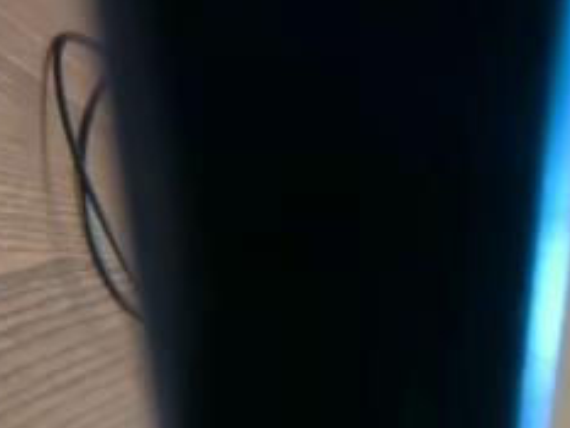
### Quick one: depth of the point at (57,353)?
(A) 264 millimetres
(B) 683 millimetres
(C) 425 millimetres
C

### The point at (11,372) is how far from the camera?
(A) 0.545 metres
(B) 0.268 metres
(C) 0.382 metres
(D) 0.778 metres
C

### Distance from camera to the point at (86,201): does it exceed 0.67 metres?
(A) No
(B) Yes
A

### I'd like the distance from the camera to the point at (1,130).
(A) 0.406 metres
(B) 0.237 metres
A

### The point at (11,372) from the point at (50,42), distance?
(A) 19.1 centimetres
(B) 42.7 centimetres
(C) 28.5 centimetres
A

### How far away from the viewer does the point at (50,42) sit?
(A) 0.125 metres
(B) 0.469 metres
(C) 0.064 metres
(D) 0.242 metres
B

